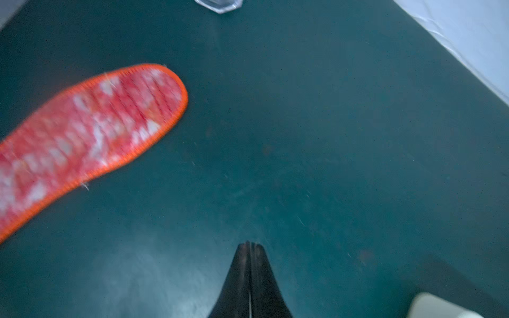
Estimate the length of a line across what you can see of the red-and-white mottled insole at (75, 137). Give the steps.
Real size ~ 7.4 cm
Endpoints: (51, 99), (99, 175)
Apparent size = sqrt((99 - 51)**2 + (175 - 99)**2) = 90 px
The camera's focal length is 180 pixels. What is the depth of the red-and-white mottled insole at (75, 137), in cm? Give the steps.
Depth = focal length * real size / apparent size = 180 * 7.4 / 90 = 14.8 cm
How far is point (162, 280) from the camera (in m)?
0.16
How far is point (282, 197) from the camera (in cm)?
18.8
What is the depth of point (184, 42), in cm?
18.2
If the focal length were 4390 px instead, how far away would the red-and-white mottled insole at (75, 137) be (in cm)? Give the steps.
Depth = focal length * real size / apparent size = 4390 * 7.4 / 90 = 361.0 cm
